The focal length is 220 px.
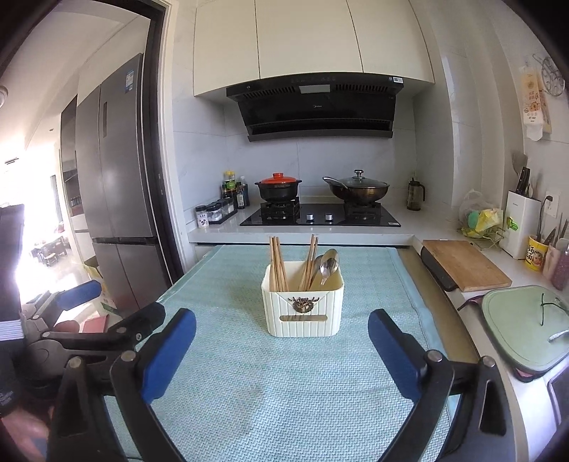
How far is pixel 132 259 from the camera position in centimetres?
110.0

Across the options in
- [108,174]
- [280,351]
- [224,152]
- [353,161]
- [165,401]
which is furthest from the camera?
[224,152]

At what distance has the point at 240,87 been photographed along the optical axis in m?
0.859

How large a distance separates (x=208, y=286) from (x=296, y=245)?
15.49 inches

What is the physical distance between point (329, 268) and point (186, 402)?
402 mm

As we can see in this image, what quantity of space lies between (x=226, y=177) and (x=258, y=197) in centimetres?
25.9

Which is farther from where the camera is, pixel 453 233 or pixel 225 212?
pixel 225 212

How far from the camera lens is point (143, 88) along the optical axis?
0.664 metres

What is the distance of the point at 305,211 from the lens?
1.169 meters

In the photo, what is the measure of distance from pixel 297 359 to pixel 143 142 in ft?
3.408

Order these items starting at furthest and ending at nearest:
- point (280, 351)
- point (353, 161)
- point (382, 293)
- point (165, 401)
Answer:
point (353, 161) → point (382, 293) → point (280, 351) → point (165, 401)

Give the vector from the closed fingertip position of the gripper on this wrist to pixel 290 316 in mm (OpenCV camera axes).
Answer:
(18, 104, 292)

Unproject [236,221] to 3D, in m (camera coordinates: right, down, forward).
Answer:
(-0.228, -0.123, 1.098)

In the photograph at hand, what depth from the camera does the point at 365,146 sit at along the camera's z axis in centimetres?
117.7

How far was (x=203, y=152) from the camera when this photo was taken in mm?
1086

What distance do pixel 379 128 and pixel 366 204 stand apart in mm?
501

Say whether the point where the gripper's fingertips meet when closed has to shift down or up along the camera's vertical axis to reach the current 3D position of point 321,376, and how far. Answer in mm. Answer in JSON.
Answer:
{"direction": "down", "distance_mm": 202}

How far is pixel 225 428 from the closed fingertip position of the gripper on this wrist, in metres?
0.293

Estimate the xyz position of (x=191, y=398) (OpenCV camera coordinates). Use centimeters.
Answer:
(-16.2, 27.5, 30.0)

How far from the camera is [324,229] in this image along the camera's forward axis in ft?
2.947

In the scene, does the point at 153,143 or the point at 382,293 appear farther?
the point at 153,143

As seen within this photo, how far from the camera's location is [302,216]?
3.537ft

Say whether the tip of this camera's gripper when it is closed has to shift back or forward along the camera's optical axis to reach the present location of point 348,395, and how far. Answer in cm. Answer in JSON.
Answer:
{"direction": "forward", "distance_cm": 16.8}

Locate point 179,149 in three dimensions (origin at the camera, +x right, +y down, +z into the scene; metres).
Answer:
(-0.478, -0.458, 0.880)

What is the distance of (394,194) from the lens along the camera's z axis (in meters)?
1.242

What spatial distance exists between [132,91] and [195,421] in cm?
131.3
